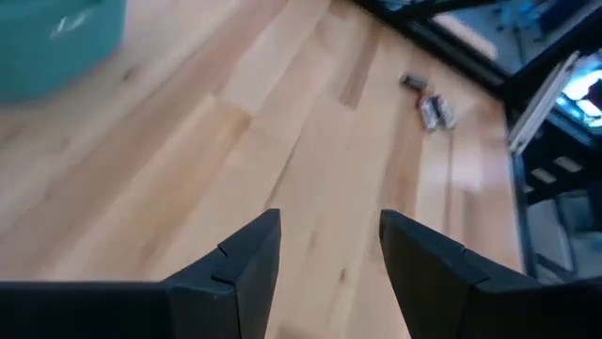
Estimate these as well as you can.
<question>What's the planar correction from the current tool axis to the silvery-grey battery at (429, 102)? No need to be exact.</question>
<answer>Right 0.15 meters; up 0.01 meters.</answer>
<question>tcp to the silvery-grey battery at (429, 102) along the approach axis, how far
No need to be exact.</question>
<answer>Roughly 0.30 meters.</answer>
